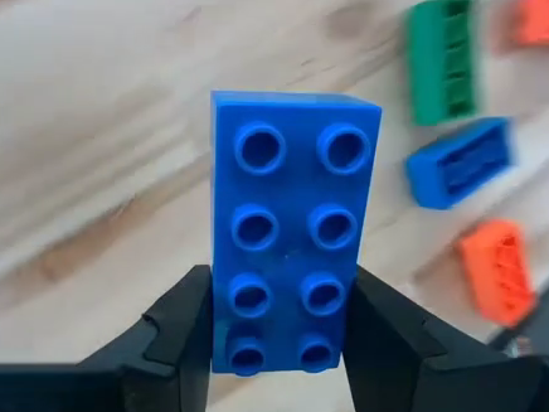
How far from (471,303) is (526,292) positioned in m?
0.03

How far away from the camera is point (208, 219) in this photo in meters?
0.19

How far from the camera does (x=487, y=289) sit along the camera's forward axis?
27.2 cm

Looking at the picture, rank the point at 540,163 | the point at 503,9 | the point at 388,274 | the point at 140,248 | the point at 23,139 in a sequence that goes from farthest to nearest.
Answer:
the point at 540,163, the point at 503,9, the point at 388,274, the point at 140,248, the point at 23,139

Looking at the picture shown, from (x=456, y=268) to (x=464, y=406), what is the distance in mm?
249

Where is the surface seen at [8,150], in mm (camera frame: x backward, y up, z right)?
(-148, 21, -102)

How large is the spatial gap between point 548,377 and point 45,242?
0.17 metres

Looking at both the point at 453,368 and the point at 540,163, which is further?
the point at 540,163

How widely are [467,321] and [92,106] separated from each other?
276 mm

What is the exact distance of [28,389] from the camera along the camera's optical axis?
0.107 ft

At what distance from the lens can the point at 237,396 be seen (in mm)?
211

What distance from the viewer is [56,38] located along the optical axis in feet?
0.50

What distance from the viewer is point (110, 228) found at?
0.17m

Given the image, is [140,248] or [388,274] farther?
[388,274]

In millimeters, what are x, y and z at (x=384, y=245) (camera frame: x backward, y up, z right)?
(-248, -23, 65)

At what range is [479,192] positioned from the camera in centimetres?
28.3

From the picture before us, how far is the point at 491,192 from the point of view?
29.0cm

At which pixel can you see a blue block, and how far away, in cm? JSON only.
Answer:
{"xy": [292, 247], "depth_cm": 9.4}
